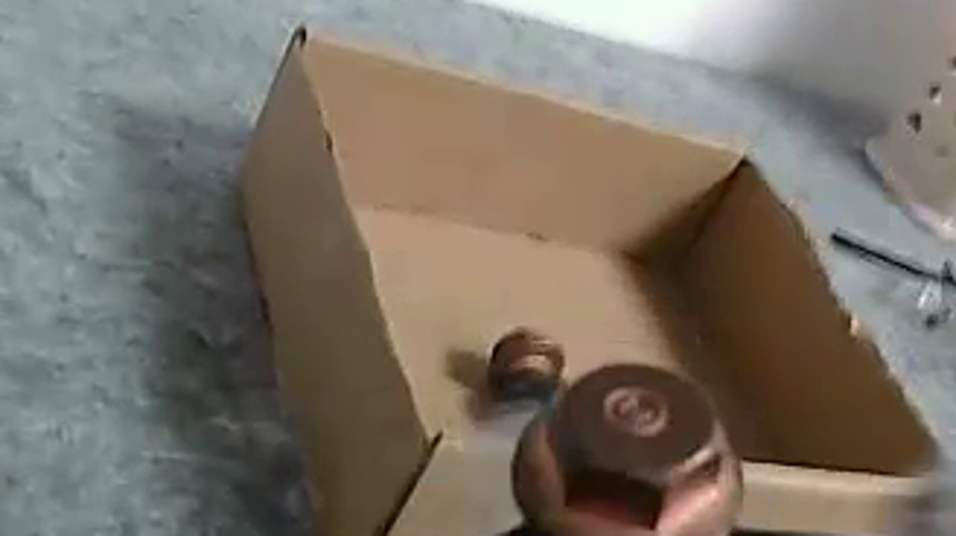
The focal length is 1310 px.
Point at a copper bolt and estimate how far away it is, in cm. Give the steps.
Location: (628, 467)
Edges: (514, 464), (738, 464)
Apparent size = 738 - 514 = 224 px
True size ~ 2.1 cm
Distance = focal length * true size / apparent size = 1310 * 2.1 / 224 = 12.3 cm
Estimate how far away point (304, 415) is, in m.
0.278
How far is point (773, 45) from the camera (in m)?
0.660
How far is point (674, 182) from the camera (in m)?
0.401
